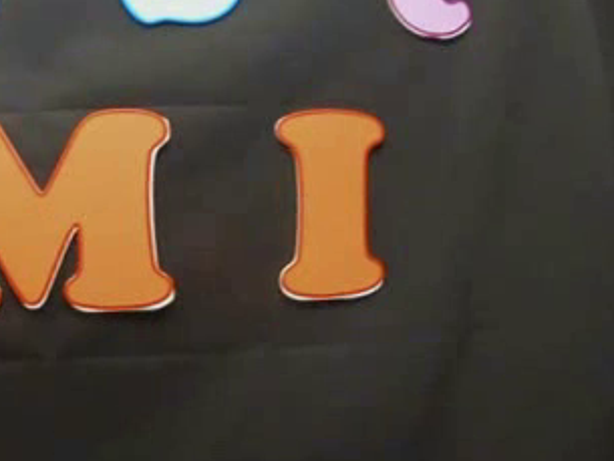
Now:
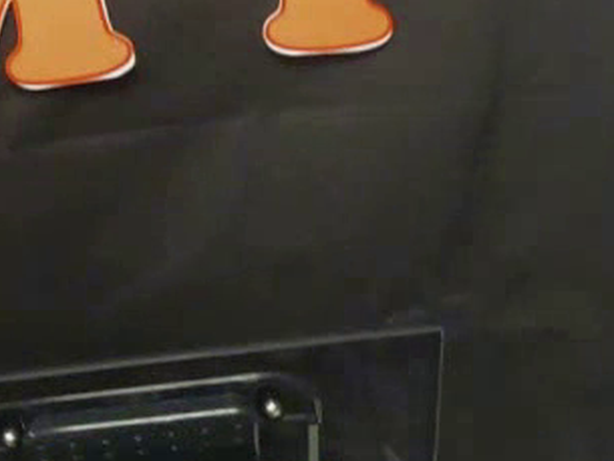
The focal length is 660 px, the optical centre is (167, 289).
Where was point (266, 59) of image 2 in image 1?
[279, 302]
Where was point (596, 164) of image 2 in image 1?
[544, 383]
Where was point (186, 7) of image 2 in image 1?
[219, 249]
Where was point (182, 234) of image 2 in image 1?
[194, 440]
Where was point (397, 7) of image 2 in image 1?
[389, 258]
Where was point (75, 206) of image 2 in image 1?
[105, 410]
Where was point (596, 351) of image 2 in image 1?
out of view
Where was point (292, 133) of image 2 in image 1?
[295, 362]
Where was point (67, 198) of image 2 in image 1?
[99, 402]
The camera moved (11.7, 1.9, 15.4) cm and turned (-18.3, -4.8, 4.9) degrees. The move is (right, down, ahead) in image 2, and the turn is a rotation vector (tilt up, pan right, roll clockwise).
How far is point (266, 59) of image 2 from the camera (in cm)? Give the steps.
Match in image 1: (279, 302)
Lens distortion: too large to triangulate
Depth by eye ≈ 77.4 cm
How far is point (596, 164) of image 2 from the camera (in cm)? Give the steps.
Match in image 1: (544, 383)
Lens distortion: too large to triangulate
Depth by eye ≈ 78.7 cm
